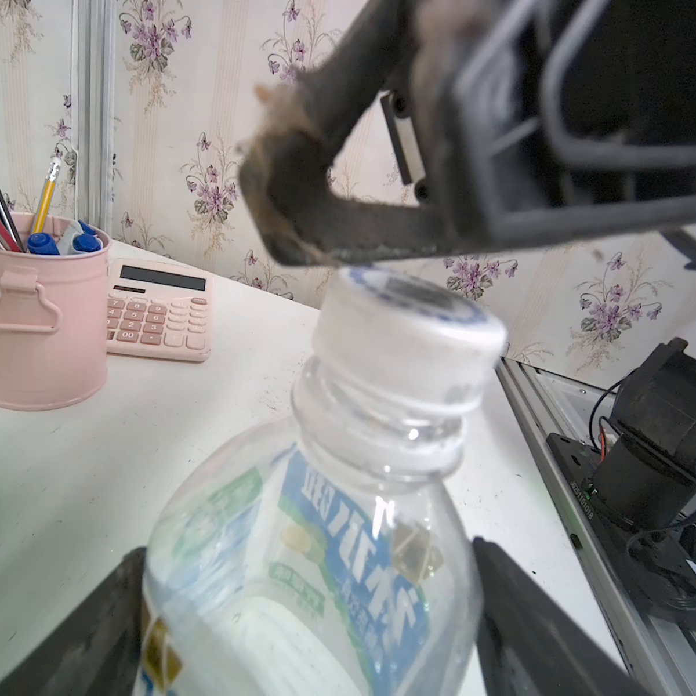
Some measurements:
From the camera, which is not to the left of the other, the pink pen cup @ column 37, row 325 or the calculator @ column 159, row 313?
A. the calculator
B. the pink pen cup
A
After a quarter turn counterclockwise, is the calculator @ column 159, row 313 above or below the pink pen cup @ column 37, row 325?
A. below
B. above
B
